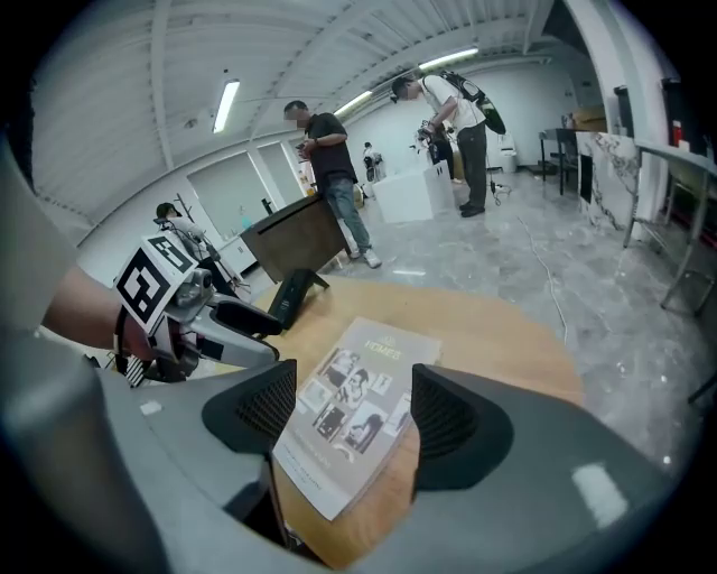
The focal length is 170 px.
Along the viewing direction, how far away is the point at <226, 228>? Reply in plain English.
In camera coordinates, the point at <226, 228> has a depth of 3.09 meters.
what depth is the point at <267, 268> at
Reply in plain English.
The point at <267, 268> appears at a camera distance of 1.49 meters.
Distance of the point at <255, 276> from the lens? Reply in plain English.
Along the camera's viewing axis, the point at <255, 276> is 2.82 meters out.
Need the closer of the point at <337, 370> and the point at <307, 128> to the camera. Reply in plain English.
Of the point at <337, 370> and the point at <307, 128>, the camera is closer to the point at <337, 370>.
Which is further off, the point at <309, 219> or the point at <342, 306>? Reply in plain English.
Between the point at <342, 306> and the point at <309, 219>, the one that lies farther from the camera is the point at <309, 219>.
